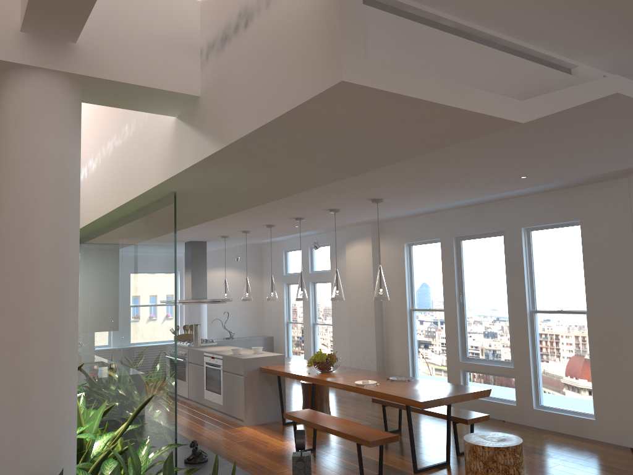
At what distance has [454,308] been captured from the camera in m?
7.45

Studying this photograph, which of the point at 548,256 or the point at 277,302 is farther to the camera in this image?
the point at 277,302

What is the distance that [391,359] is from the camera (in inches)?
333

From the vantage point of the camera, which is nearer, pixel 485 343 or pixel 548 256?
pixel 548 256

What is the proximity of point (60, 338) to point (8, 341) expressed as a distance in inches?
7.2

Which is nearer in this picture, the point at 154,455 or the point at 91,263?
the point at 154,455

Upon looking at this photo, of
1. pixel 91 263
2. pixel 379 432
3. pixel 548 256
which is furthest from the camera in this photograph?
pixel 548 256

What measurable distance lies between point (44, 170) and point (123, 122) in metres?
1.67

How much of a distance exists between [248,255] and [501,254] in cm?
624

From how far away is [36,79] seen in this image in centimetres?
224

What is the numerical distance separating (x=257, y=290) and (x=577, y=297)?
717 cm

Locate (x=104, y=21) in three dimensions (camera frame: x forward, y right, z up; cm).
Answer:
(239, -93, 94)

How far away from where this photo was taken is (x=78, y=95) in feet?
7.82

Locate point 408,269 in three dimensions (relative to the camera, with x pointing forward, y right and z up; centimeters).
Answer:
(830, 140, -48)

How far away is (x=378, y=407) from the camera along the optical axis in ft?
25.1

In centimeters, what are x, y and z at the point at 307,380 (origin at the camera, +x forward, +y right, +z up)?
(611, -10, -159)

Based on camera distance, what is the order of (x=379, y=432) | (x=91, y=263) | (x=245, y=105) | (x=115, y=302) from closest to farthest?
(x=245, y=105), (x=115, y=302), (x=379, y=432), (x=91, y=263)

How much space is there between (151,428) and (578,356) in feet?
15.3

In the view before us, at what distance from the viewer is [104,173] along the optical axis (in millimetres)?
4213

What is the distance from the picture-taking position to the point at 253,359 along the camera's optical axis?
6.95 meters

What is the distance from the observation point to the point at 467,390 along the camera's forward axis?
4990 mm

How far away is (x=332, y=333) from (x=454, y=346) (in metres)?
2.97

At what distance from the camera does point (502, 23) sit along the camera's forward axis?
7.37 ft
